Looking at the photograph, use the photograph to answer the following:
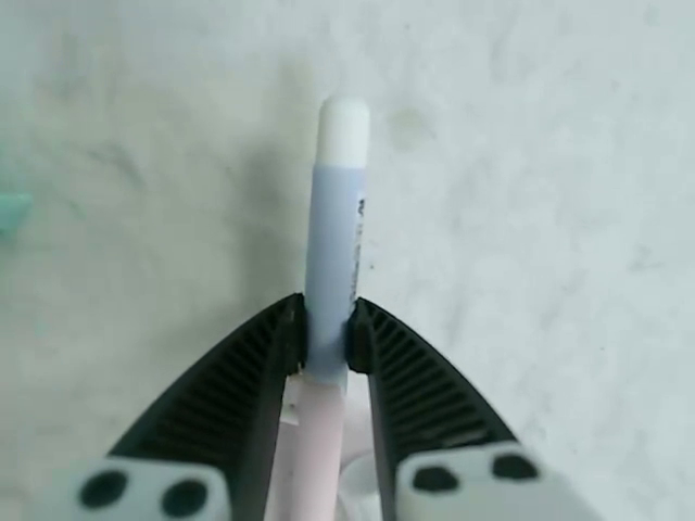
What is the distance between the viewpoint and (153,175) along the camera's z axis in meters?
0.141

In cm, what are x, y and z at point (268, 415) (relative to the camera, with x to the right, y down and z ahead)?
(-1.8, 3.2, 10.1)

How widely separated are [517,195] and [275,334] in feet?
0.290

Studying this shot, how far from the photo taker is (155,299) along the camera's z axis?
14.1 centimetres

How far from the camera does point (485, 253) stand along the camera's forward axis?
6.05 inches

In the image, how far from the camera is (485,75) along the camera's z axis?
5.99 inches

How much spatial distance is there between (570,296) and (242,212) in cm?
10.6

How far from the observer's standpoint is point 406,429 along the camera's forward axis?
3.48 inches

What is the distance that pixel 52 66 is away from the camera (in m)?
0.137

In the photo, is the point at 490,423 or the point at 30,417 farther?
the point at 30,417

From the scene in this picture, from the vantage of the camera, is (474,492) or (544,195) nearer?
(474,492)

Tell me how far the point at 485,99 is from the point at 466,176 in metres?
0.025

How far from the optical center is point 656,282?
0.161 m

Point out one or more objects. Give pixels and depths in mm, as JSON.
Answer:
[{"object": "pen", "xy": [333, 244], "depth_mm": 124}]

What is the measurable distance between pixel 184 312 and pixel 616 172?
0.141 metres

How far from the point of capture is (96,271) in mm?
139

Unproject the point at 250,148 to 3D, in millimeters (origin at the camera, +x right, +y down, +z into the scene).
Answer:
(-31, -33, 143)
